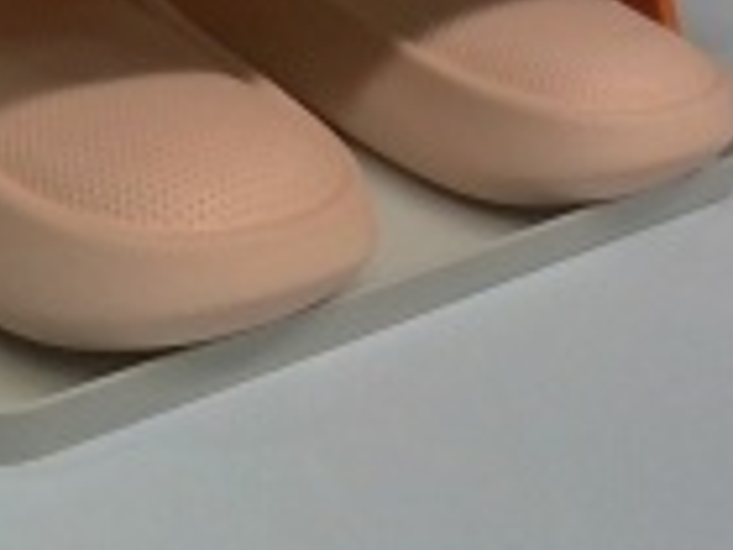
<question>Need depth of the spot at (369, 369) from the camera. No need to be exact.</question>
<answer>23 cm</answer>
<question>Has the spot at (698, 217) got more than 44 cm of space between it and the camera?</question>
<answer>No</answer>
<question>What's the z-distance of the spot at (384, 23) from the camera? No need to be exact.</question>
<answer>28 cm</answer>
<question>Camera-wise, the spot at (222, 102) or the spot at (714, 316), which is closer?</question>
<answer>The spot at (222, 102)</answer>
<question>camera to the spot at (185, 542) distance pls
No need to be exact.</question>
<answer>18 cm</answer>
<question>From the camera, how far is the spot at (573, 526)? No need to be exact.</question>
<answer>20 cm</answer>
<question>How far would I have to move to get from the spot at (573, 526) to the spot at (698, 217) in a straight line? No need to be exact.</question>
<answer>13 cm</answer>
